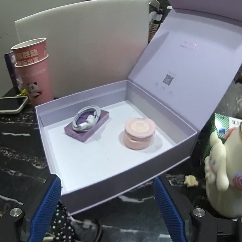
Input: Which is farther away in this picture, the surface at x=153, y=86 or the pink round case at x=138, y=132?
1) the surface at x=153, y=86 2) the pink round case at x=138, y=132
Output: 1)
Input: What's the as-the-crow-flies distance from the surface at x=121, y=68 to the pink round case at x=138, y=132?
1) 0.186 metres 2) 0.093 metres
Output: 1)
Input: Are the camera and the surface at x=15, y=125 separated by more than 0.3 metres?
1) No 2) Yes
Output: 2)
